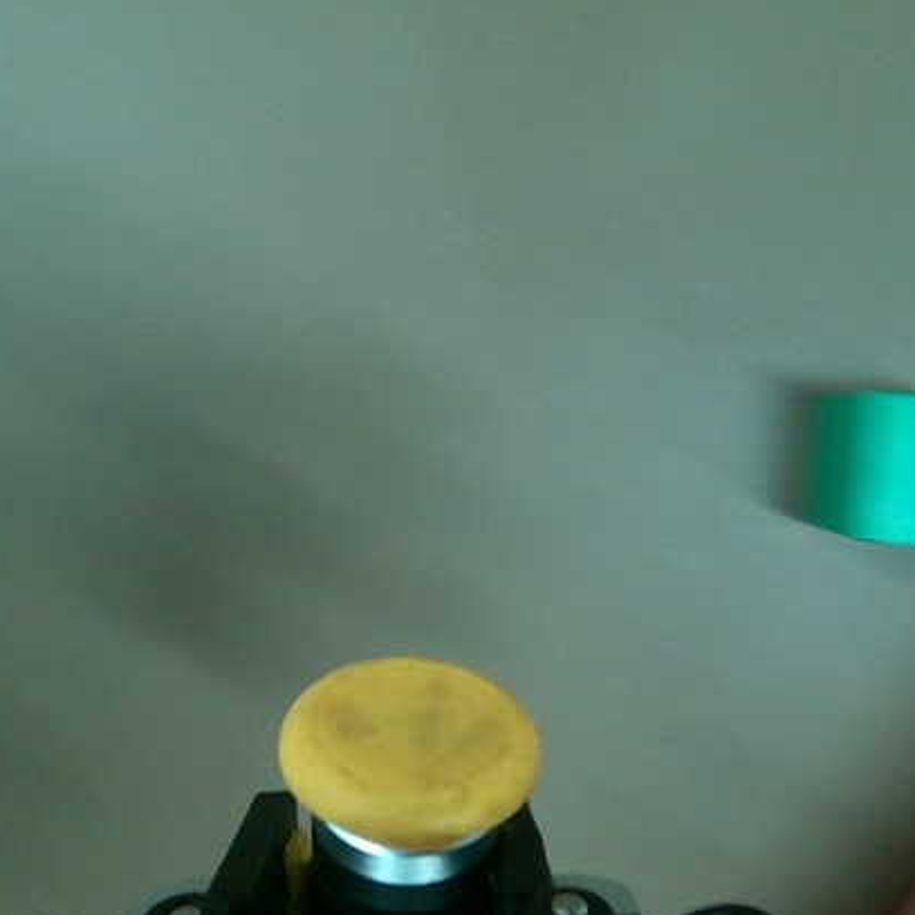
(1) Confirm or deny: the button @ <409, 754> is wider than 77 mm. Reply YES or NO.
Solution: NO
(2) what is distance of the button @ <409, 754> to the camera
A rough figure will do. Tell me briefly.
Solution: Roughly 130 mm from the viewpoint.
